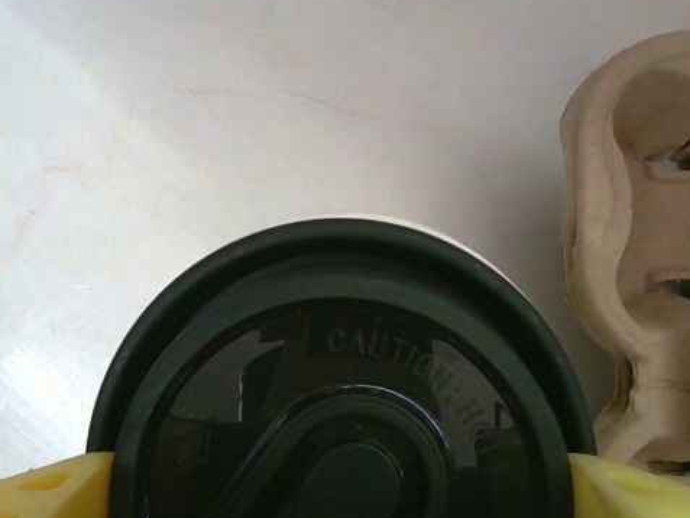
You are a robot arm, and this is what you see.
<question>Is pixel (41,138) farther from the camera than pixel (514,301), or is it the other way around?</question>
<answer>pixel (41,138)</answer>
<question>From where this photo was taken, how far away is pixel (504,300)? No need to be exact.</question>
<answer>roughly 10 cm</answer>
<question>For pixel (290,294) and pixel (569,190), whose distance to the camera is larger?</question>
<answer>pixel (569,190)</answer>
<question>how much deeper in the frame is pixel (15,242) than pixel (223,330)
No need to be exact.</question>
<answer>roughly 13 cm</answer>
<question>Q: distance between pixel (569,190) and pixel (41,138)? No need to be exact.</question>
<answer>roughly 19 cm</answer>
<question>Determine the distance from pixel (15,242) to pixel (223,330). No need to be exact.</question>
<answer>roughly 17 cm</answer>
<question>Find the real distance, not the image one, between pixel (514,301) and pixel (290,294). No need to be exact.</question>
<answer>roughly 4 cm</answer>
